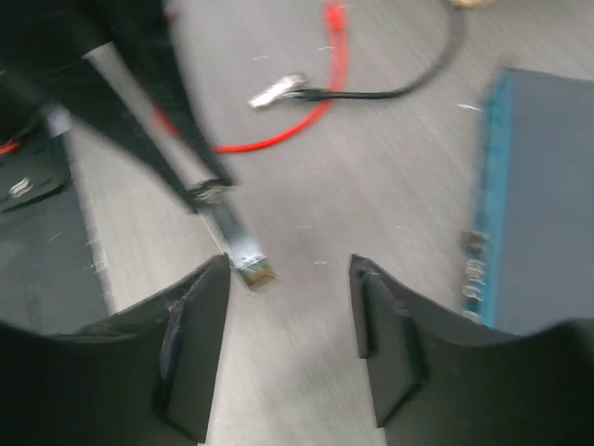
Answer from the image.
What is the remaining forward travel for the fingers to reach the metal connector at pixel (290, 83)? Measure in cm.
About 26.8 cm.
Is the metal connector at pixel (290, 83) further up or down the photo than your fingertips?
Up.
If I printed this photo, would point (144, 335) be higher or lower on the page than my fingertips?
Lower.
